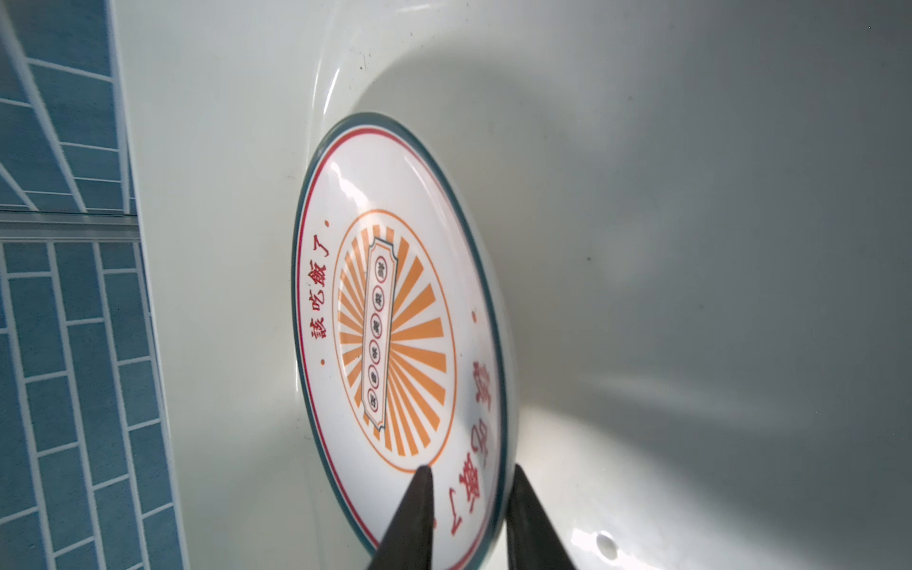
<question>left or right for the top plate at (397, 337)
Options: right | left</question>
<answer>left</answer>
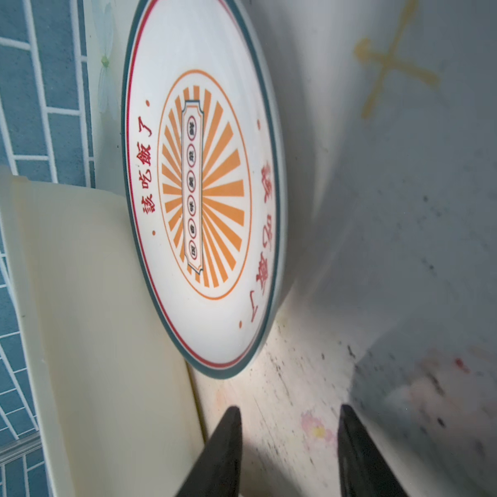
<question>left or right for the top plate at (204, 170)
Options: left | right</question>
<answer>left</answer>
